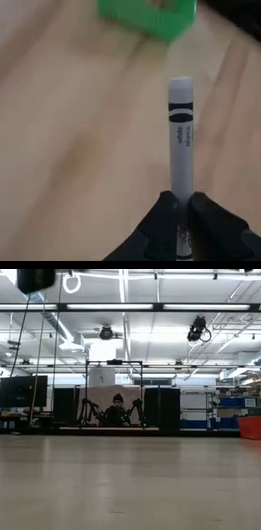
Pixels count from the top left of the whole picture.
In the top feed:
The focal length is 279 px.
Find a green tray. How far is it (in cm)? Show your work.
Position in the image: (144, 13)
Opposite edges: (114, 21), (193, 21)
Size in the image = 193 − 114 = 79 px
Real size ≈ 12.1 cm
Depth = focal length × real size ÷ size in the image = 279 × 12.1 ÷ 79 = 42.7 cm
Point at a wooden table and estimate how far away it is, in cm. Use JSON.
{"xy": [12, 147], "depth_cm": 30.7}
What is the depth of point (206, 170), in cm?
39.8
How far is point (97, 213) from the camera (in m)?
0.32
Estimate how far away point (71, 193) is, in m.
0.32
